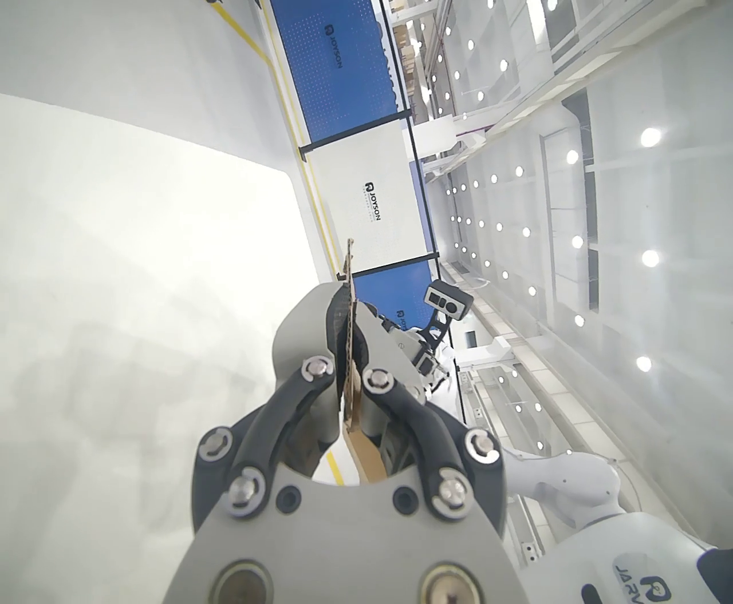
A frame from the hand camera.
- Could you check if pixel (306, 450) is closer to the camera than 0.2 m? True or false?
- True.
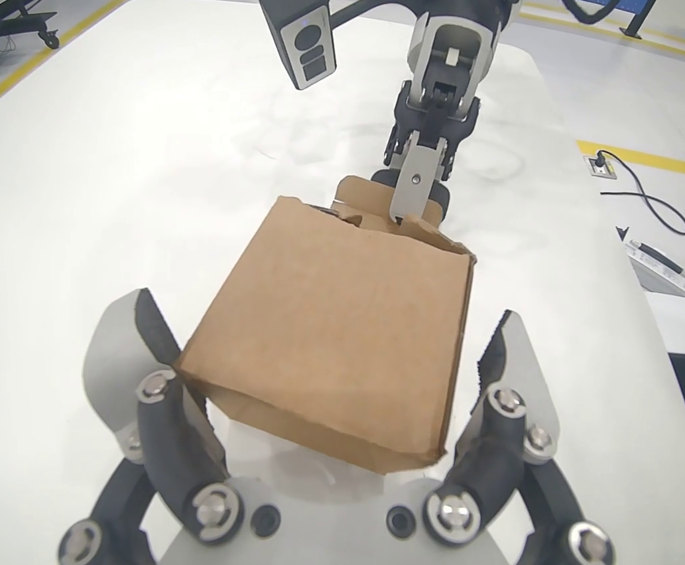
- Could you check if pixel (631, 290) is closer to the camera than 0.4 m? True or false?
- True.
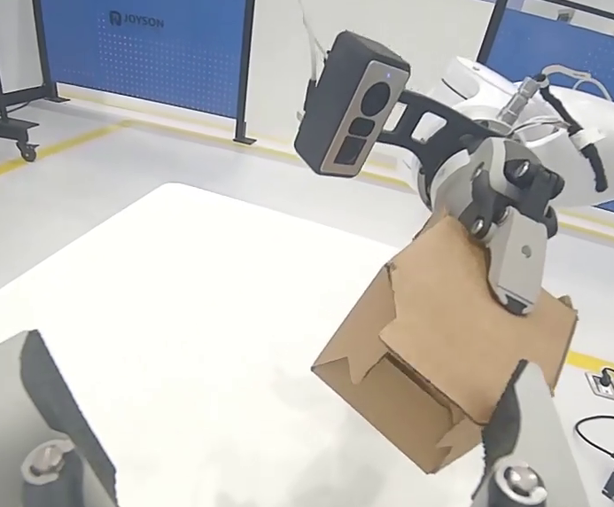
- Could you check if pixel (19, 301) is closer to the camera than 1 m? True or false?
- True.
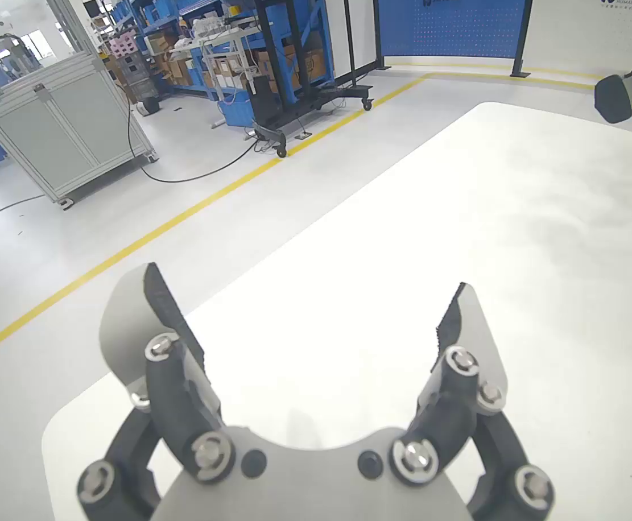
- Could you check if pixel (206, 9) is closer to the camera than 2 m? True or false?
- False.
